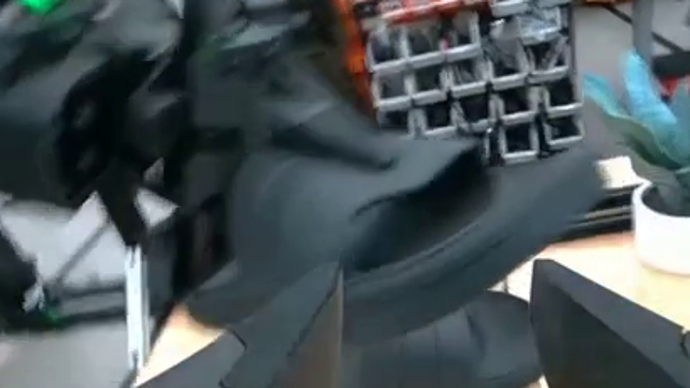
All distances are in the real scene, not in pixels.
[request] Please compute the straight-line distance between the point at (x=385, y=10) and the point at (x=464, y=157).
[reply] ~214.9 centimetres
[request] What distance is the point at (x=177, y=351) from the camera at?
[reply] ~71.5 centimetres
[request] What distance is there between the point at (x=54, y=387) and the point at (x=93, y=285)?
[reply] ~68.1 centimetres
[request] Out of the point at (x=657, y=172) and the point at (x=385, y=10), which one is the farther away?
[reply] the point at (x=385, y=10)
[request] I'd like to know the distance between the point at (x=464, y=377) and the point at (x=657, y=172).
[reply] ~35.1 centimetres
[request] the depth at the point at (x=464, y=377)?
[reply] ~33.0 centimetres
[request] is the point at (x=464, y=157) further away than 10 centimetres from cam
Write 1 for yes and 0 for no.
[reply] 1
